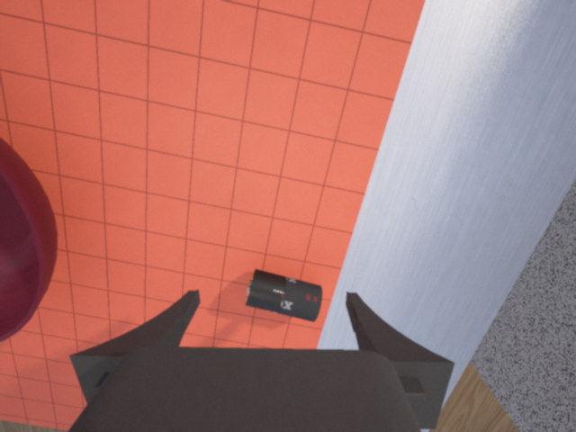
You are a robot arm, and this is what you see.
pixel (373, 133) z distance from camera - 161 millimeters.
excess range of pixel (523, 326) relative to pixel (310, 281) - 107 millimeters.
the battery @ (284, 295) distance to camera - 175 millimeters.
